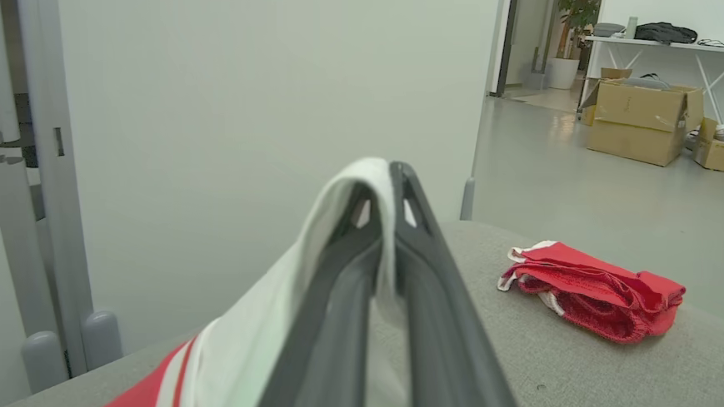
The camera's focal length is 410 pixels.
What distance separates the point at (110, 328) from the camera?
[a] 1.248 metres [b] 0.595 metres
[b]
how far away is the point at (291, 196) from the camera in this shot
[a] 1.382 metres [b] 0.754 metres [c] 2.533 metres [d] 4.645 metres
[b]
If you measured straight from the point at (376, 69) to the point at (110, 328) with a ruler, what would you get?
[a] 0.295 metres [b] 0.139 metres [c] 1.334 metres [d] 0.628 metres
[d]
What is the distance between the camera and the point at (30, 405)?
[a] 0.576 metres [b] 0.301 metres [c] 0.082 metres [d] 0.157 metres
[b]
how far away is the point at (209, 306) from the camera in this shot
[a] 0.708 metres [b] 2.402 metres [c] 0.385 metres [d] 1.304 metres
[a]
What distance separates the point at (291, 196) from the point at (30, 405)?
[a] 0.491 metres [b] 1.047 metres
[a]
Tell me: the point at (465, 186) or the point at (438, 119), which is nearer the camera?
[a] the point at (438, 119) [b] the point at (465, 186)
[a]
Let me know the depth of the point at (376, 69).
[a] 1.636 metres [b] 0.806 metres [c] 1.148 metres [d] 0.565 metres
[b]
